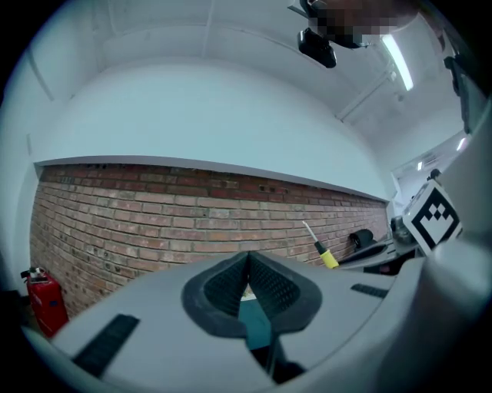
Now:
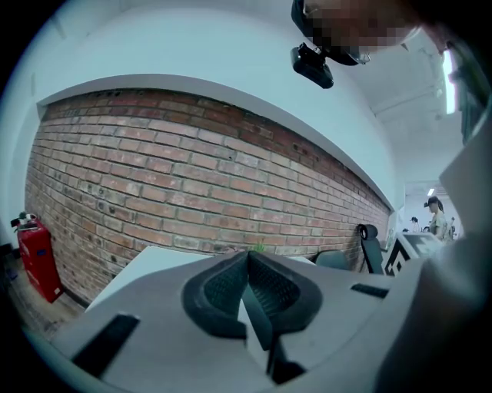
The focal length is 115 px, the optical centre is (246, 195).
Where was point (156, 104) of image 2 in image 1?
[137, 177]
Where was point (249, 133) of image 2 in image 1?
[217, 189]
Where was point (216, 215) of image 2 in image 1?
hidden
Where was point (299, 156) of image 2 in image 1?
[267, 195]
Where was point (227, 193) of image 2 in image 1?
[206, 246]
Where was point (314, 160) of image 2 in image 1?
[283, 193]
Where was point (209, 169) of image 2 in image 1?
[188, 228]
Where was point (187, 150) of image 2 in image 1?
[168, 216]
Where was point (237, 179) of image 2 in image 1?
[213, 232]
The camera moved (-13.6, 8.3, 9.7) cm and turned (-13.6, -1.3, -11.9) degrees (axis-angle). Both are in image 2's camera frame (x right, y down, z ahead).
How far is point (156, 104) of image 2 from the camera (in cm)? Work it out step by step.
Match in image 1: (137, 177)
Lens distortion: too large to triangulate
Estimated depth ≈ 37.0 cm
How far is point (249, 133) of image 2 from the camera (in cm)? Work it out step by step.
Match in image 1: (217, 189)
Lens distortion: small
With the camera's turn undone = (217, 189) rotated by (13.6, 1.3, 11.9) degrees = (223, 155)
Shift in x = 223 − 249 = -26 px
Pixels from centre = 223 − 246 = -23 px
Depth = (focal length × move right − pixels from centre × move ahead) / shift = (115 × (-13.6) − (-23) × 9.7) / (-26) = (-1564 − (-223.1)) / (-26) = -1340.9 / (-26) = 51.6 cm
